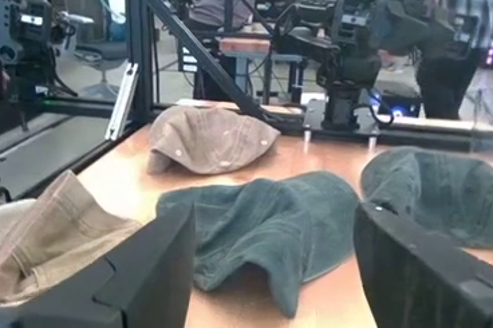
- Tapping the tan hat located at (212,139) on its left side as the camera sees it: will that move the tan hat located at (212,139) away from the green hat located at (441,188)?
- No
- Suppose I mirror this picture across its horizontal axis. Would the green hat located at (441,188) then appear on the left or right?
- Right
